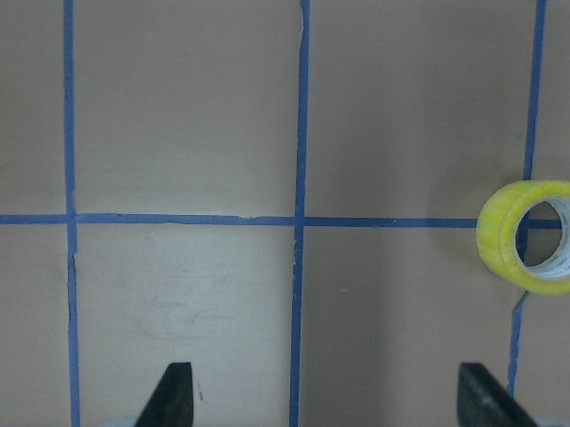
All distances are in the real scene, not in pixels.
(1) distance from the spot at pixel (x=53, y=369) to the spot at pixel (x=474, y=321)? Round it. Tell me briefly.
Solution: About 0.46 m.
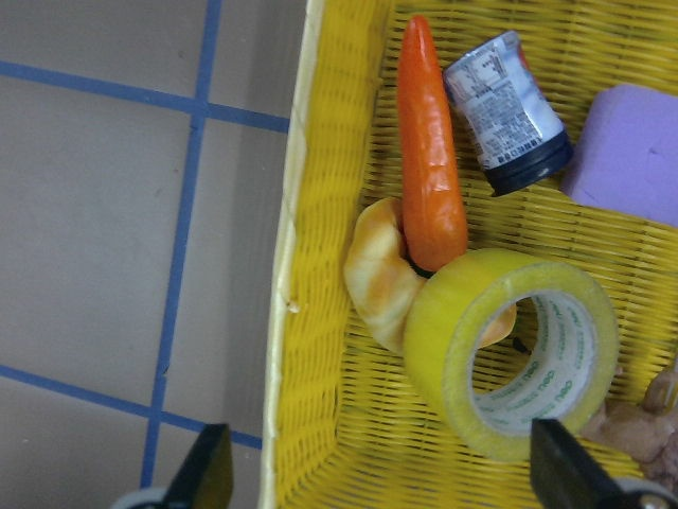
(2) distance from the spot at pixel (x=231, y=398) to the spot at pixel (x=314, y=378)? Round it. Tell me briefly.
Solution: About 0.10 m.
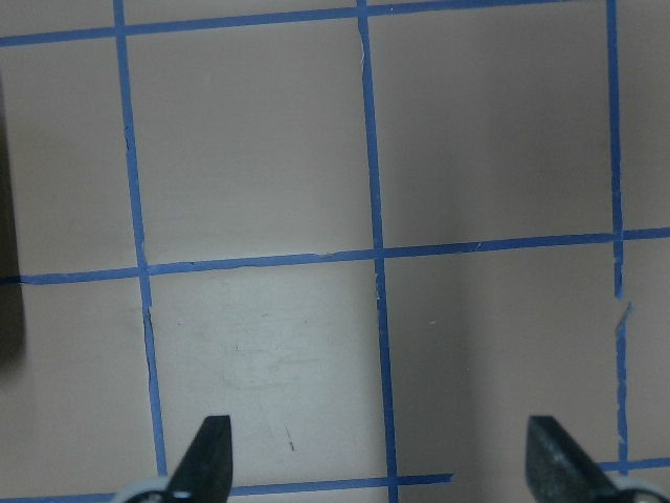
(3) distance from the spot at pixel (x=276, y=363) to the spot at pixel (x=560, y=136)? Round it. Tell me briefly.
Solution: About 0.36 m.
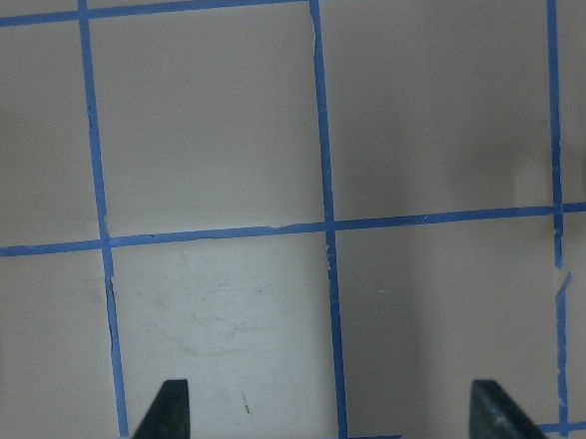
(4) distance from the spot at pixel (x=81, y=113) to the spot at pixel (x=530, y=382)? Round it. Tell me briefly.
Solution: About 0.56 m.
